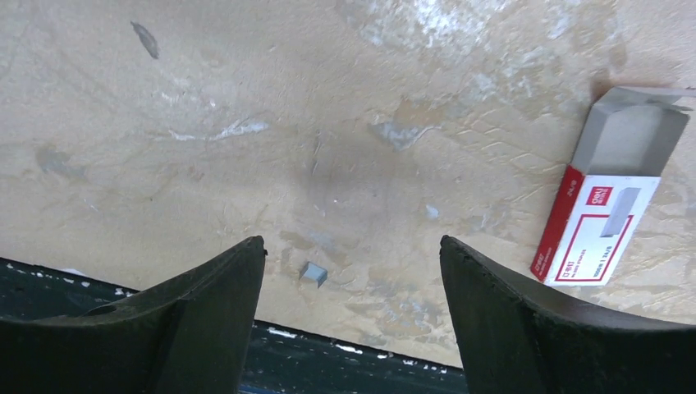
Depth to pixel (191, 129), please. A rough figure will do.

0.16 m

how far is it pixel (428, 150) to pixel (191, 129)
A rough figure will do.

0.11 m

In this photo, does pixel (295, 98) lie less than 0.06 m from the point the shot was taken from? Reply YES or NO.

NO

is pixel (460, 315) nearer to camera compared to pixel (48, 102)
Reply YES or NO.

YES

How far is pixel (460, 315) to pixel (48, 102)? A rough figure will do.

0.19 m

